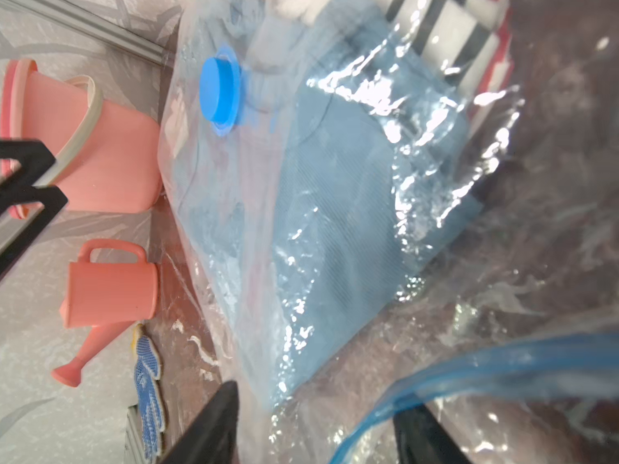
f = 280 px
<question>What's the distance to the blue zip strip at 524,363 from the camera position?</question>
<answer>9.5 cm</answer>
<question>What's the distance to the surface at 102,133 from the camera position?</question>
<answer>41.0 cm</answer>
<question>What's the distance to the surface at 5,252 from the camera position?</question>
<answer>19.7 cm</answer>
